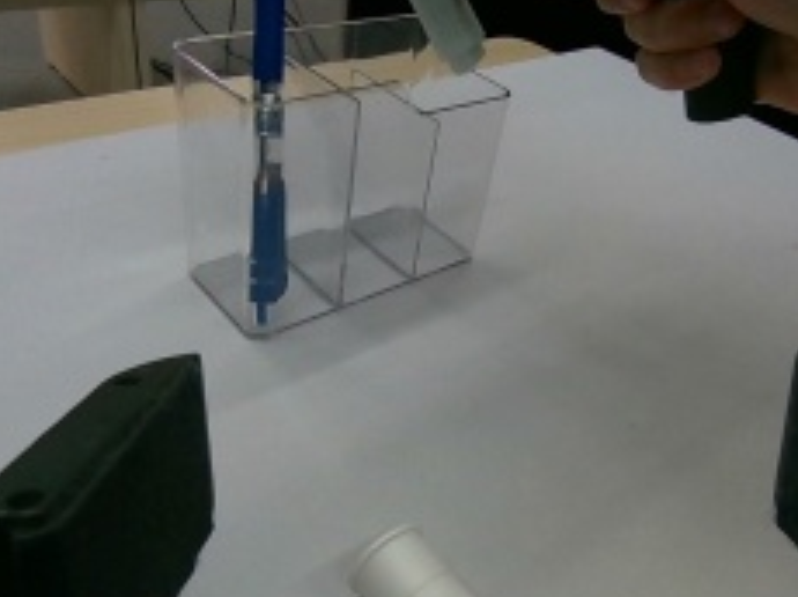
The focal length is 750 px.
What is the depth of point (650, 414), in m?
0.306
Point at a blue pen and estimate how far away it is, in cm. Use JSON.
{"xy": [265, 251], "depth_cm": 28.1}
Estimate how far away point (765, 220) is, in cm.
46.0
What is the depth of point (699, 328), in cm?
36.0
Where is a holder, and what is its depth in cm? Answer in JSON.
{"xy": [393, 123], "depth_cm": 28.2}
